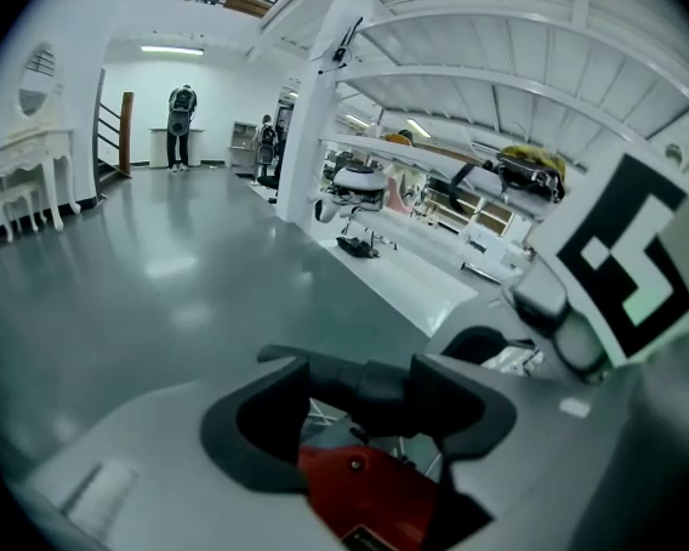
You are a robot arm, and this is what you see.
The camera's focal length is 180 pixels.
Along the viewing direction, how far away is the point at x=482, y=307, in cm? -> 12.0 cm
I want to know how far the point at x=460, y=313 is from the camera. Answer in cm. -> 13.8 cm
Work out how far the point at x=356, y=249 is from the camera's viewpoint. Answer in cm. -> 147.7 cm
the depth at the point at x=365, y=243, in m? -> 1.634 m
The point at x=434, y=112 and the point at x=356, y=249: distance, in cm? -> 121.7 cm
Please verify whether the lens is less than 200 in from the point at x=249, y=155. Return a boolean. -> true
